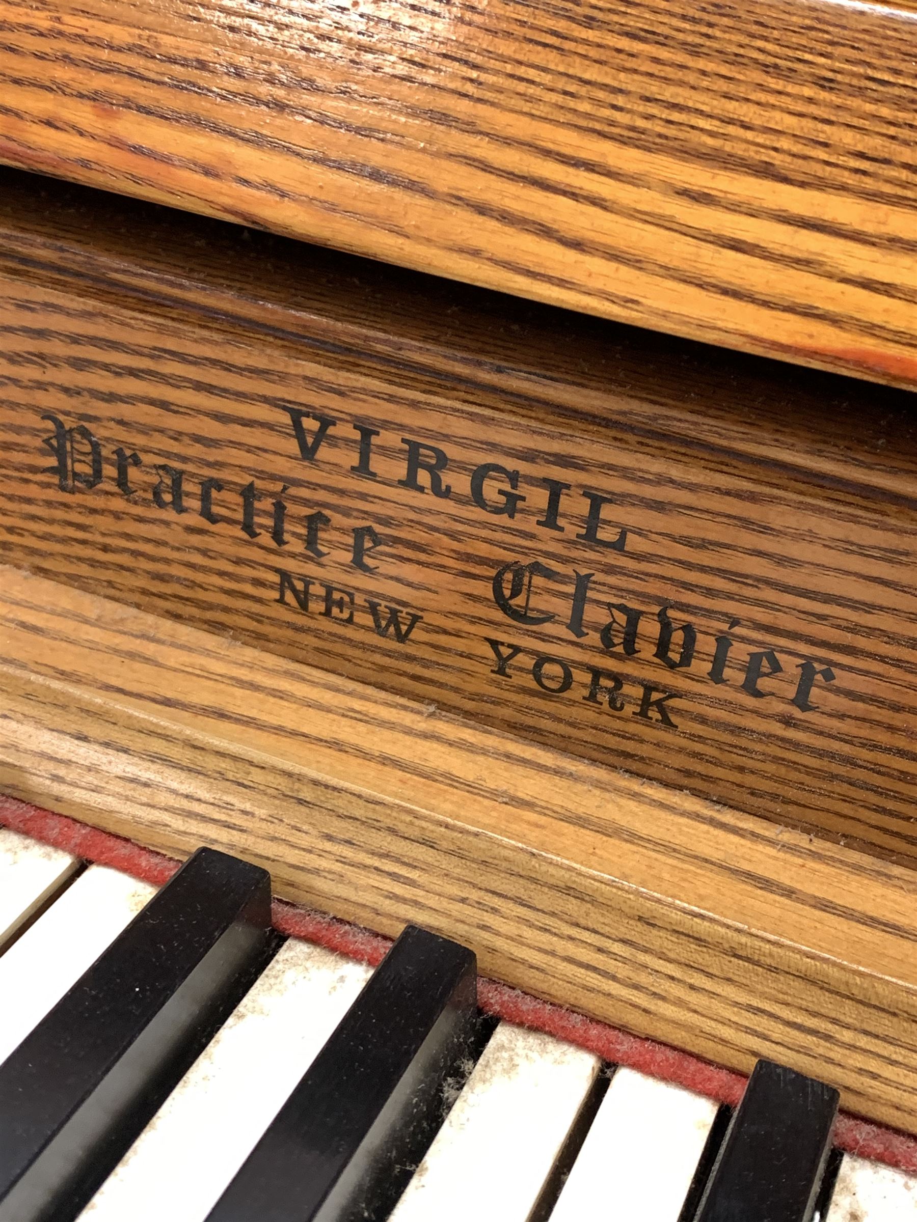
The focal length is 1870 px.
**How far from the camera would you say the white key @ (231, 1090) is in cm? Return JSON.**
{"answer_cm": 23.1}

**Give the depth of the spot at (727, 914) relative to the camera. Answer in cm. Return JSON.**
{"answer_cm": 22.9}

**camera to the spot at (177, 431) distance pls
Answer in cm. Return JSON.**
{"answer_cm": 24.4}

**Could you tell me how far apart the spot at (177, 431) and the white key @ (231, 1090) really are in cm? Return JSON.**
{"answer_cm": 8.4}

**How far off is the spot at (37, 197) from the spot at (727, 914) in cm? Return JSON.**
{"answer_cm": 13.1}

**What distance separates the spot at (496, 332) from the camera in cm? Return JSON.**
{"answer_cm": 22.9}

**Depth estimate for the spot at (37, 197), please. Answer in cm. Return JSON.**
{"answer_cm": 25.1}

